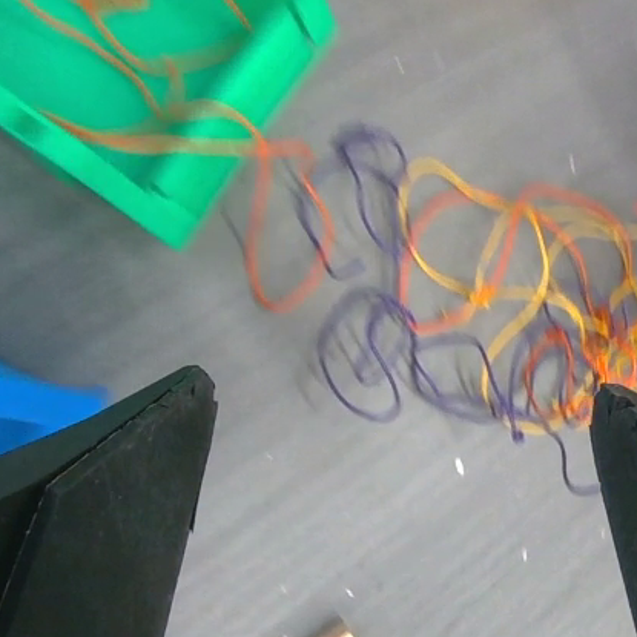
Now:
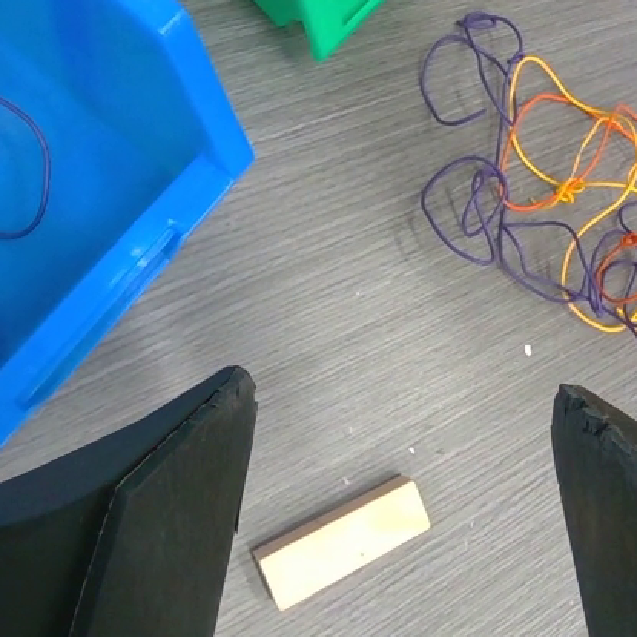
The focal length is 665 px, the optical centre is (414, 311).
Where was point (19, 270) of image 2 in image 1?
out of view
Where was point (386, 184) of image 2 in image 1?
[277, 344]
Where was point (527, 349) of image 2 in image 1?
[459, 465]
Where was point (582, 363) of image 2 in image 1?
[521, 467]
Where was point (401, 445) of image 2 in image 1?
[337, 590]
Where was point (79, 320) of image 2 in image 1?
out of view
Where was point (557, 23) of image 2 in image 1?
[449, 115]
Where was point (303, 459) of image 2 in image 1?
[238, 628]
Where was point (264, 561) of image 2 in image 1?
out of view
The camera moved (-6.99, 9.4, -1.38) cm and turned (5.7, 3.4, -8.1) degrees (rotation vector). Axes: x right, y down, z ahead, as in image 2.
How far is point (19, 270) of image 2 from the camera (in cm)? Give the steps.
Same point in image 1: out of view, so can't triangulate
Depth ≈ 25.1 cm
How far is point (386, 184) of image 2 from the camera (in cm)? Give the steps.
Same point in image 1: (277, 344)
Lens distortion: small
With the camera's turn undone = (277, 344) rotated by (-5.7, -3.4, 8.1) degrees = (226, 389)
Shift in y = 389 - 184 = 205 px
Pixels from centre = 389 - 311 = 78 px
Depth = (focal length * move down - pixels from centre * move ahead) / shift = (665 * 9.4 - 78 * (-1.38)) / 205 = (6251 - (-107.64)) / 205 = 6358.64 / 205 = 31.0 cm
